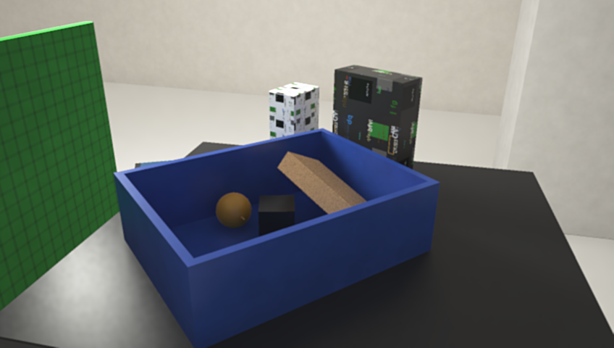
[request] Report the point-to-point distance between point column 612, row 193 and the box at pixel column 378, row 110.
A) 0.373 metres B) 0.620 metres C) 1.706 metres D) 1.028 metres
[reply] C
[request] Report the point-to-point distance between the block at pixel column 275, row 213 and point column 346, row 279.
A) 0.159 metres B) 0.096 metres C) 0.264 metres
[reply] A
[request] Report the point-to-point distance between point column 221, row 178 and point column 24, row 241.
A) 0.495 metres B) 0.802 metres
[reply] A
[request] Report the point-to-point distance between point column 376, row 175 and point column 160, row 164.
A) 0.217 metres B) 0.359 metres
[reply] B
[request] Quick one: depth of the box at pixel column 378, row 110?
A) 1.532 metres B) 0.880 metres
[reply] B
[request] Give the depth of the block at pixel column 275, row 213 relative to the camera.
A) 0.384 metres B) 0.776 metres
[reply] B
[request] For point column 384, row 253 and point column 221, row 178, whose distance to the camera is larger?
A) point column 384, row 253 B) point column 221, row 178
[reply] B
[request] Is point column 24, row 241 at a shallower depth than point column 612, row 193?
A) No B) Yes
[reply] B
